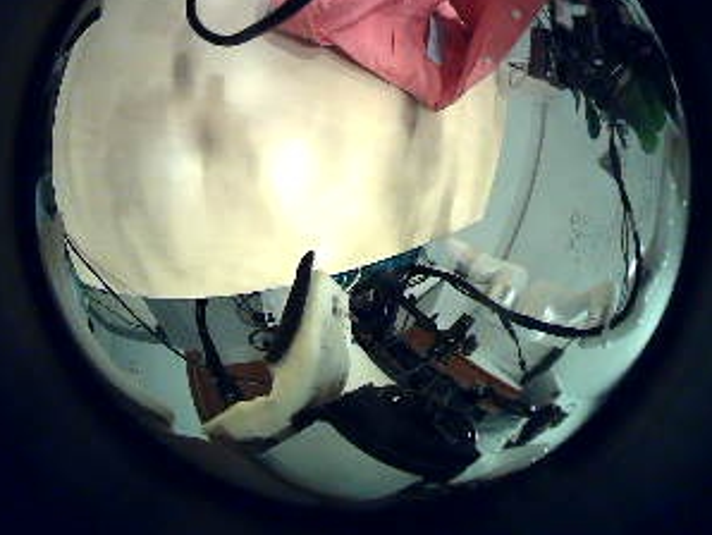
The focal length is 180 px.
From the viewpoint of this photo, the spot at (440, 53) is 13.6 centimeters away.
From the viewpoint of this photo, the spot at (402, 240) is 40.0 centimeters away.
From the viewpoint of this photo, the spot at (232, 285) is 24.4 centimeters away.
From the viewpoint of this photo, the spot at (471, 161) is 40.4 centimeters away.
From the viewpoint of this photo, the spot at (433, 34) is 10.5 centimeters away.
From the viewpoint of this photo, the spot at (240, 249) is 21.5 centimeters away.
